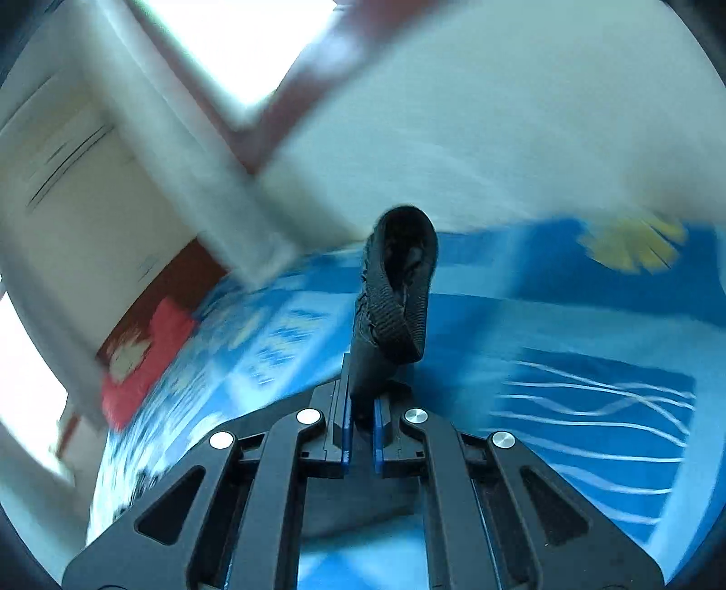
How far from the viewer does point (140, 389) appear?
0.963 metres

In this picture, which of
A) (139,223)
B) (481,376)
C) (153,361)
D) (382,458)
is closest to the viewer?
(382,458)

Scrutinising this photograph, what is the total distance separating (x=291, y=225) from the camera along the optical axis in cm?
52.4

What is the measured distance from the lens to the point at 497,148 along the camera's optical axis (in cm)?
23.0

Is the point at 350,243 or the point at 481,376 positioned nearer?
the point at 481,376

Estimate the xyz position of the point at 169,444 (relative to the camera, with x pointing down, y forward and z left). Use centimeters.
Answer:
(30.5, 40.6, 39.7)

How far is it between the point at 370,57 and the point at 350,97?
0.068 m

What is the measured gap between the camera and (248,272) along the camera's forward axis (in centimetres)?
57.1

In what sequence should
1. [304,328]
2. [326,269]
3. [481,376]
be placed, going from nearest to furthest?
[481,376]
[304,328]
[326,269]

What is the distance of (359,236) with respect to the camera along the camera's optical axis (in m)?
0.500

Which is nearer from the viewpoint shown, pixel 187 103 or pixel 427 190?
pixel 427 190

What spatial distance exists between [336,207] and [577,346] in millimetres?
434

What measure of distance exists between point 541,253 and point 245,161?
0.574m

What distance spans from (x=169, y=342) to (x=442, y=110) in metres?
1.421

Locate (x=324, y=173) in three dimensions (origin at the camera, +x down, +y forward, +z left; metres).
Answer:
(-0.206, 0.437, 0.067)

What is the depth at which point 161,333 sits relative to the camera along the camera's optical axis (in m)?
1.156

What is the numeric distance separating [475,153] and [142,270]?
1.846 metres

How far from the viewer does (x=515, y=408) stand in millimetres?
137

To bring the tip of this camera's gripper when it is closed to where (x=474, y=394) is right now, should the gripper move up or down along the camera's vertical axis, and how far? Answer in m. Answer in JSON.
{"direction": "down", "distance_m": 0.027}

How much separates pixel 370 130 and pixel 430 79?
11.6cm

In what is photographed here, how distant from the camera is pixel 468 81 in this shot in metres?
0.196

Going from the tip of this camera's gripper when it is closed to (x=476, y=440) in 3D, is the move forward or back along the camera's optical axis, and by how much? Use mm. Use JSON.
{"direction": "back", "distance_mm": 57}

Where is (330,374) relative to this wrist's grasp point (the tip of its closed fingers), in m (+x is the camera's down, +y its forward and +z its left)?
(0.045, 0.151, 0.036)

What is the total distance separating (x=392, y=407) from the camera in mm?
89

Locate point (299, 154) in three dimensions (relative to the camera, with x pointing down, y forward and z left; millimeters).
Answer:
(-247, 437, 113)

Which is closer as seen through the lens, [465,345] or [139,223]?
[465,345]

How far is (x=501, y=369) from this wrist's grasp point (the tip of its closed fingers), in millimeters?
96
